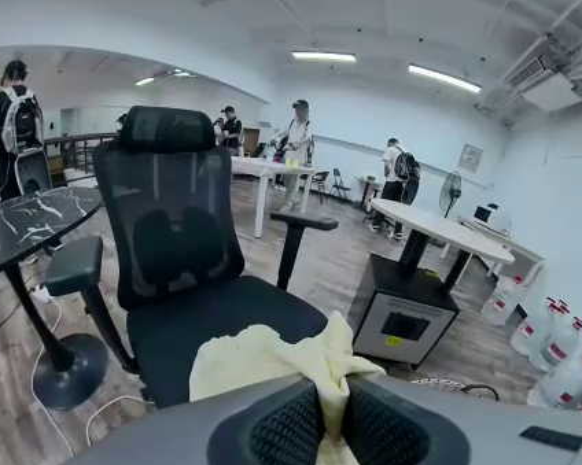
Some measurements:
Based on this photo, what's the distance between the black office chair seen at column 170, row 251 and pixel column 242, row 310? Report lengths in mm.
360 millimeters
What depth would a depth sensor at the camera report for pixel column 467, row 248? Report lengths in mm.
749 millimeters
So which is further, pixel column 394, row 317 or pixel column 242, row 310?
pixel column 394, row 317
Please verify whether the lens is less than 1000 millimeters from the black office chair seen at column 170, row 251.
yes
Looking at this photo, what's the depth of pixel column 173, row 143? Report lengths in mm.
779 millimeters
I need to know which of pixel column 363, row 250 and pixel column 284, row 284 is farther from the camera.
pixel column 363, row 250
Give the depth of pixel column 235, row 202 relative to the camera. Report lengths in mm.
3875 millimeters
